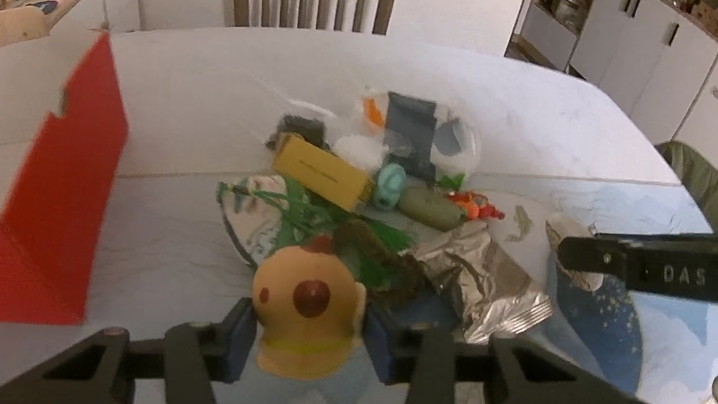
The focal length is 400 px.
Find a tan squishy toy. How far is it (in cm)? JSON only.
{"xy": [305, 305], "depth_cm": 12.6}
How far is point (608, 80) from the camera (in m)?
1.902
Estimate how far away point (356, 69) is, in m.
0.470
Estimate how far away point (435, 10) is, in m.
1.073
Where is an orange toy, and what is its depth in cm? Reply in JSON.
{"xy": [471, 203], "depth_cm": 29.8}
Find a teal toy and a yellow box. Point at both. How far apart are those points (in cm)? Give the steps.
Teal toy: at (389, 183), depth ≈ 28.8 cm
Yellow box: at (321, 172), depth ≈ 27.5 cm
Difference in the image plane ≈ 5.1 cm
Depth difference = 28.8 - 27.5 = 1.3 cm
Total distance = √(difference in the image plane² + depth difference²) = √(5.1² + 1.3²) = 5.3 cm
